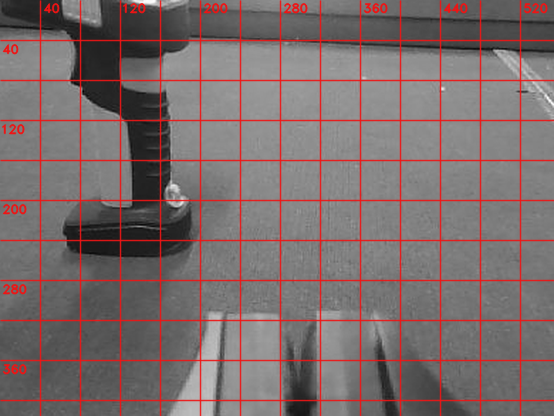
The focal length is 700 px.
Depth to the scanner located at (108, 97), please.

Around 40.9 cm.

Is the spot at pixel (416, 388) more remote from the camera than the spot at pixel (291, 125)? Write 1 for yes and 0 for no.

0

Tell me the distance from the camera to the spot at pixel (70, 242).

Around 44.2 cm.

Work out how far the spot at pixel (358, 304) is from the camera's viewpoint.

Around 40.1 cm.

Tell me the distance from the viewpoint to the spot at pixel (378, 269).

Around 43.7 cm.

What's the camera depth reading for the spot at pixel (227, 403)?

Around 9.3 cm.

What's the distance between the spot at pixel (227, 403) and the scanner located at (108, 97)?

Around 34.0 cm.

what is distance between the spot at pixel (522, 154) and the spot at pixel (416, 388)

Around 56.2 cm.

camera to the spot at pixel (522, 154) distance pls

Around 61.7 cm.

